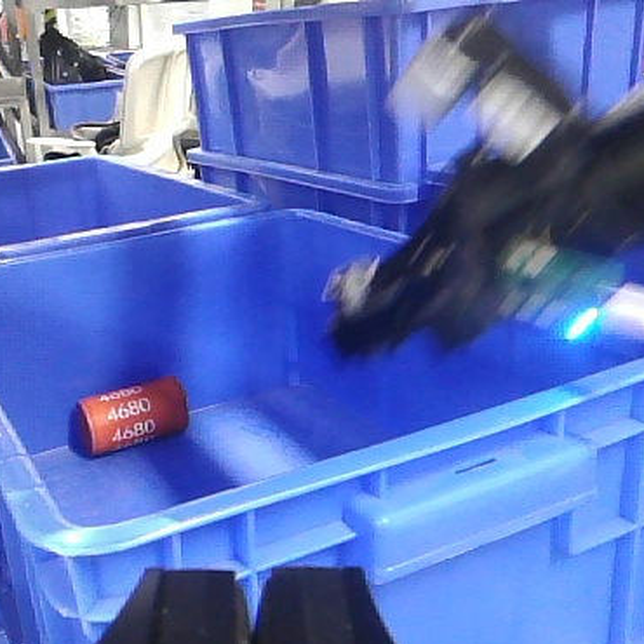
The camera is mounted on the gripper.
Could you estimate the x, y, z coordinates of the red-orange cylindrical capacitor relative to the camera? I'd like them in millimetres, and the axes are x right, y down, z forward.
(-74, 26, 660)

